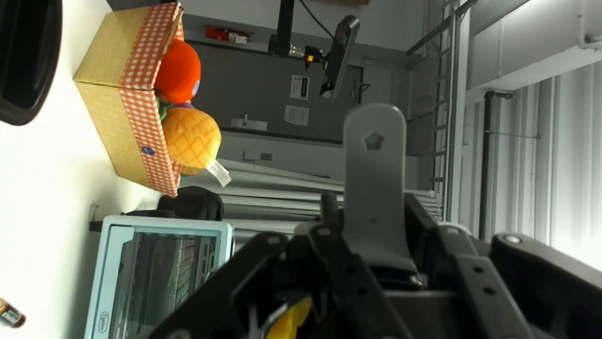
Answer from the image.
Tell me the distance from the viewpoint to pixel x=166, y=111. Use m. Digits only.
0.493
Is it the case that pixel x=201, y=166 is closer to the camera than pixel x=50, y=181?
Nope
Find the depth of pixel x=297, y=73. Use m. Digits only.
3.967
how far away is pixel x=521, y=276 from the camera in this shot
Use m. Digits only.
0.113
Pixel x=514, y=44 vs pixel x=428, y=320: how much deeper into the scene is the first? Use m. Digits only.
2.524
How far are pixel x=201, y=166 and pixel x=166, y=111 from each other? Use m. Digits only.
0.093
Give an estimate of the distance between pixel x=521, y=276 and pixel x=514, y=44. Use m. Digits only.
3.089
